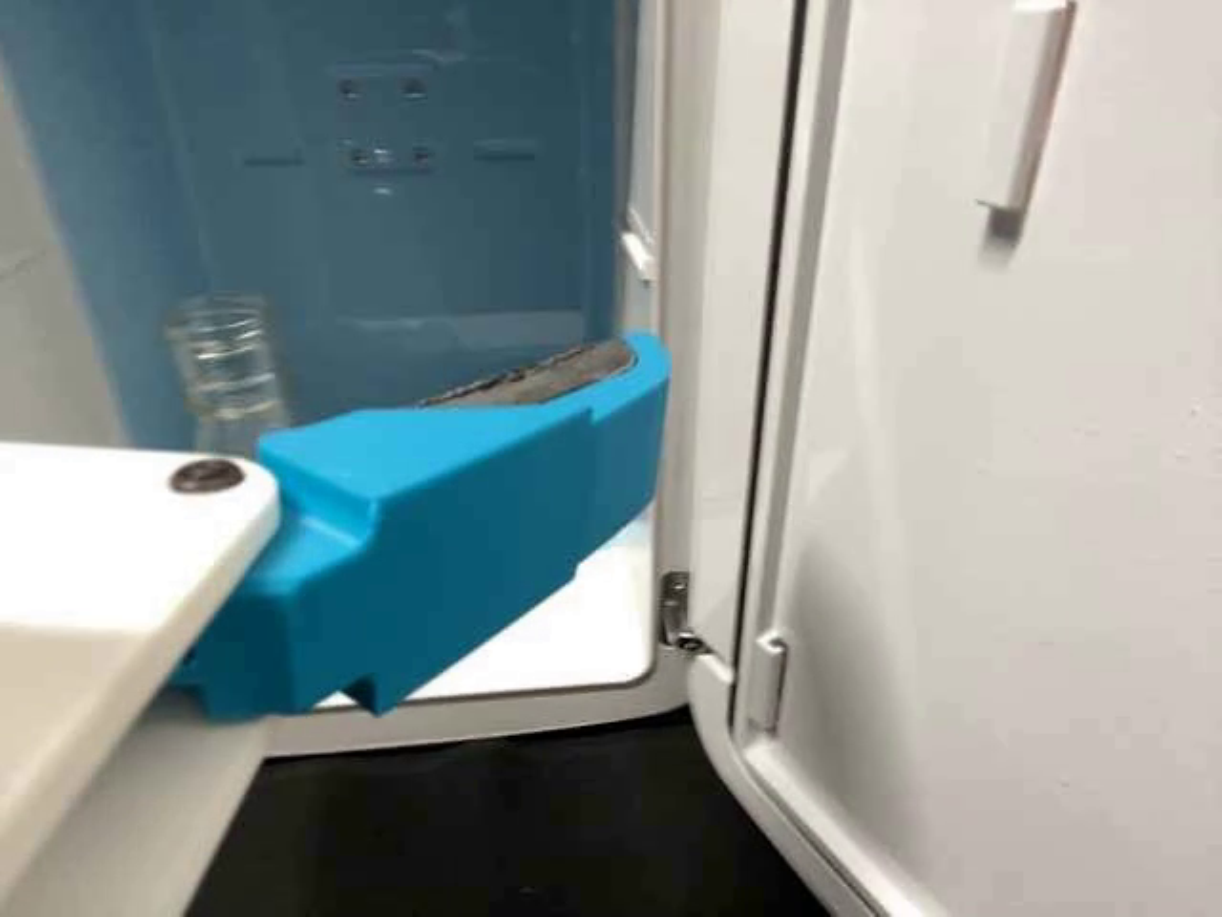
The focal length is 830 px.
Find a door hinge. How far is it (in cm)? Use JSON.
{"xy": [676, 583], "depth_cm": 31.1}
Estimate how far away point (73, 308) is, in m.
0.312
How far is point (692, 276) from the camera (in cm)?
24.6
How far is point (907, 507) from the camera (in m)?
0.201
